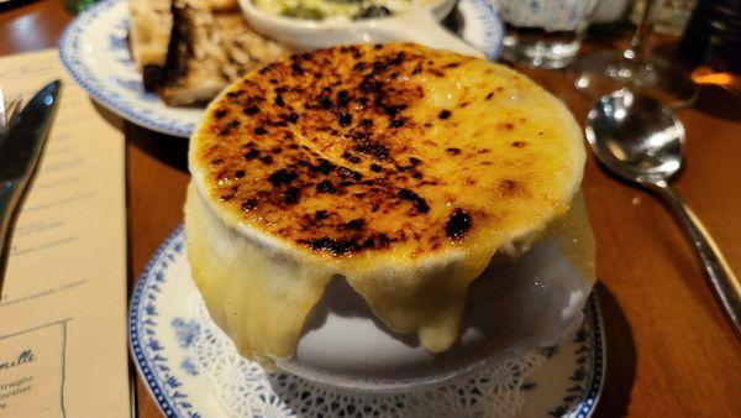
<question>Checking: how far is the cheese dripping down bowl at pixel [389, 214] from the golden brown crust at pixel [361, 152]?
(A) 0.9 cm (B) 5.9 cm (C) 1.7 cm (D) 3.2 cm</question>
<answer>D</answer>
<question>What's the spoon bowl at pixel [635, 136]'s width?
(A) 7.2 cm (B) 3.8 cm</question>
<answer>B</answer>
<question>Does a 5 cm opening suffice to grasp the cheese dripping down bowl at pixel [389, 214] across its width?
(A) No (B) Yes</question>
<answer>A</answer>
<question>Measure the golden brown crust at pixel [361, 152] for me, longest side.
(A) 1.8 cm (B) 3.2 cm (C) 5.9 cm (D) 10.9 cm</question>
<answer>D</answer>
